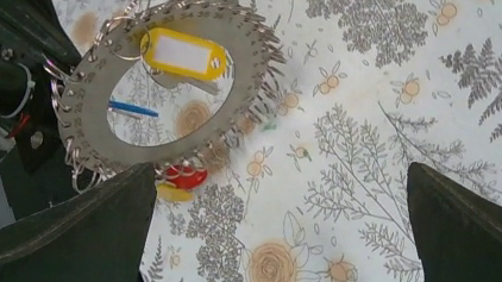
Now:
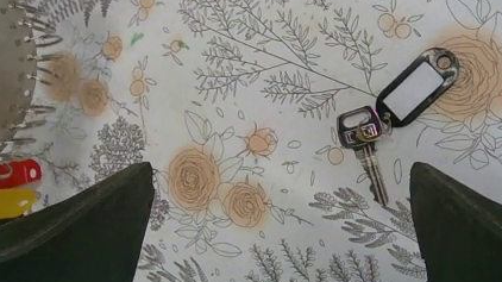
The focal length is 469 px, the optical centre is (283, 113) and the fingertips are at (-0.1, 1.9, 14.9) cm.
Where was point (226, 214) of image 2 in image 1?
out of view
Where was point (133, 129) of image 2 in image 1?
[237, 201]
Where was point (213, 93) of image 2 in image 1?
[317, 210]
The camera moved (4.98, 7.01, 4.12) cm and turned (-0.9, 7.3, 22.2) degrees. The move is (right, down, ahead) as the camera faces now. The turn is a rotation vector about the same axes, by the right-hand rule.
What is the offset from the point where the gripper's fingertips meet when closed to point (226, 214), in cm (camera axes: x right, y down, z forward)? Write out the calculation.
Match in image 1: out of view, so can't triangulate
Depth by eye ≈ 28.6 cm
Right of the camera = (x − centre x) × depth / focal length = (226 − 283) × 28.6 / 469 = -3.5 cm
Down from the camera = (y − centre y) × depth / focal length = (214 − 113) × 28.6 / 469 = 6.2 cm
Offset = (right, down, depth) − fingertips = (-3.5, 6.2, 28.6) − (-0.1, 1.9, 14.9) = (-3.4, 4.3, 13.7) cm
Between the fingers? no
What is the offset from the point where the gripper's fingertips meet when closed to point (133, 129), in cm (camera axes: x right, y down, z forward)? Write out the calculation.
Match in image 1: (237, 201)
Lens distortion: small
Corrected for the turn = (237, 201) rotated by (0.9, -7.3, -22.2) degrees = (213, 217)
Parallax in y = 217 − 129 = 88 px
Pixels from centre = 217 − 113 = 104 px
Depth = (focal length × move down − pixels from centre × move ahead) / parallax = (469 × 7.01 − 104 × 4.12) / 88 = (3287.69 − 428.48) / 88 = 2859.21 / 88 = 32.5 cm
Right of the camera = (x − centre x) × depth / focal length = (133 − 283) × 32.5 / 469 = -10.4 cm
Down from the camera = (y − centre y) × depth / focal length = (129 − 113) × 32.5 / 469 = 1.1 cm
Offset = (right, down, depth) − fingertips = (-10.4, 1.1, 32.5) − (-0.1, 1.9, 14.9) = (-10.3, -0.8, 17.6) cm
Between the fingers? no
